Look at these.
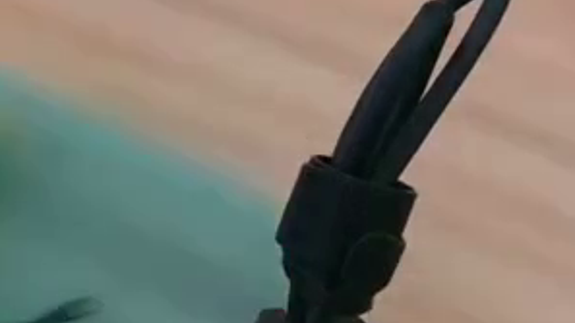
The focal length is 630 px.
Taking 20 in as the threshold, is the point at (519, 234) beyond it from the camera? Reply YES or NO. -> NO
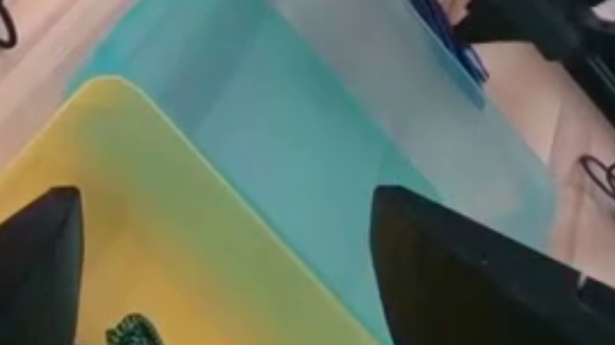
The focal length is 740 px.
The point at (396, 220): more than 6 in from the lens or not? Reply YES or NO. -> NO
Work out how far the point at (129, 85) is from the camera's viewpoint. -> 10.7 in
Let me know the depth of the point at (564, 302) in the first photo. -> 11.2 in
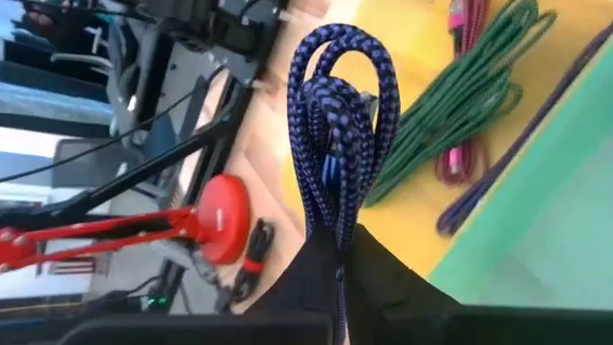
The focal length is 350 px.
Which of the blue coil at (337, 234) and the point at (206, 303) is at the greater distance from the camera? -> The point at (206, 303)
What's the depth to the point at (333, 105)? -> 3.2 in
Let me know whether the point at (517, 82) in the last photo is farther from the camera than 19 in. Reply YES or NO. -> NO
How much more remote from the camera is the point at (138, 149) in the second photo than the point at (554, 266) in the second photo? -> 8.3 in
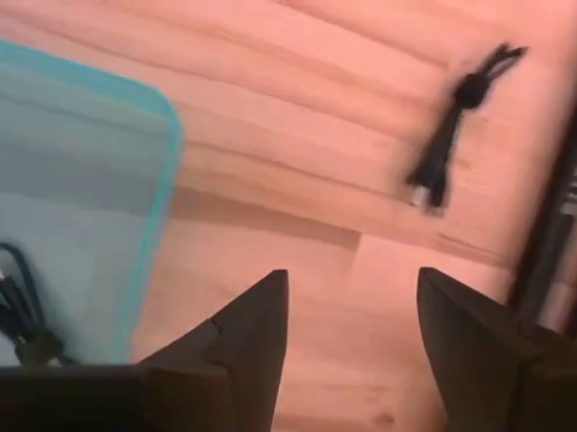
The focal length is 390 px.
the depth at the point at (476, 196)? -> 10.0 in
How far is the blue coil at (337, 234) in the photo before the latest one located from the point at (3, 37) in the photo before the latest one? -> 212.3 in
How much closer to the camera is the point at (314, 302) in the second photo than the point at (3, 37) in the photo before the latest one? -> 142.6 in
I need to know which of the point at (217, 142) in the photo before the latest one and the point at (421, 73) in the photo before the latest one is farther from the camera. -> The point at (217, 142) in the photo before the latest one
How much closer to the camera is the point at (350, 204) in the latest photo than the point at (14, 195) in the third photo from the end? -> 2.1 in
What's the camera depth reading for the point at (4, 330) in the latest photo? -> 8.9 in
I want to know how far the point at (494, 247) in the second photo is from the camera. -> 3.6 in
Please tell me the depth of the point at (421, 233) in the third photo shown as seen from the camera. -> 11.7 in
